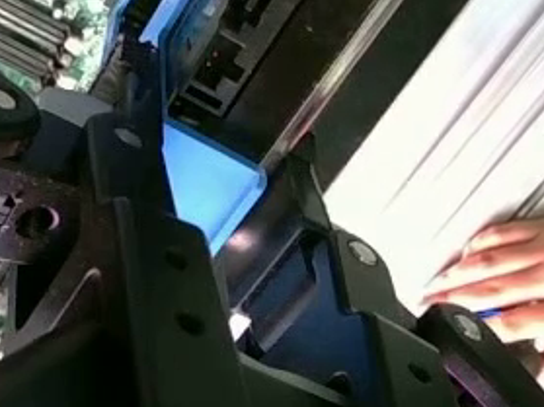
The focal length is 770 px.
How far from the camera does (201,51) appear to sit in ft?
0.48

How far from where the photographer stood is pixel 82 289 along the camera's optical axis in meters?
0.09

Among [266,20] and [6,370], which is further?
[266,20]

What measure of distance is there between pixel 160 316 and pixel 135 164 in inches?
1.37

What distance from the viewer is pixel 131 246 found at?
3.48 inches

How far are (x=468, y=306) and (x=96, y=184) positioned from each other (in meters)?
0.43

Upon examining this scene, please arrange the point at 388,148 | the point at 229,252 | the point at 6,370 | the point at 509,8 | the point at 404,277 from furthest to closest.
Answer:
the point at 404,277, the point at 388,148, the point at 509,8, the point at 229,252, the point at 6,370

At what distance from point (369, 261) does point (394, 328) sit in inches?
0.95

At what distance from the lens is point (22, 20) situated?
38.7cm

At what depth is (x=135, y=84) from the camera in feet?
0.45

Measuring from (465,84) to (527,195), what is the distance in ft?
0.29

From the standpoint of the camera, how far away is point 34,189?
0.10m

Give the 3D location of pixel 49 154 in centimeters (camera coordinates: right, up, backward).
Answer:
(-3.3, 0.7, -11.0)

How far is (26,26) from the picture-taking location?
1.277 ft

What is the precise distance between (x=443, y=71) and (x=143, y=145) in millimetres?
366

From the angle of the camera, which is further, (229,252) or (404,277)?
(404,277)

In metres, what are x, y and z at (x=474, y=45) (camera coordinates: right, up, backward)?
(0.112, 0.089, -0.450)

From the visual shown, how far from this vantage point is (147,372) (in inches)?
2.88

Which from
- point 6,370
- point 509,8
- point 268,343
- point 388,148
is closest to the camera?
point 6,370

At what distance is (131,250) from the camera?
0.288ft

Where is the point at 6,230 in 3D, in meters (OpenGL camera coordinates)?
(-0.037, -0.004, -0.105)

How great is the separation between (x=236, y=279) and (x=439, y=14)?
0.15m

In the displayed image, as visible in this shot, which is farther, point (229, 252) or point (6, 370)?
point (229, 252)
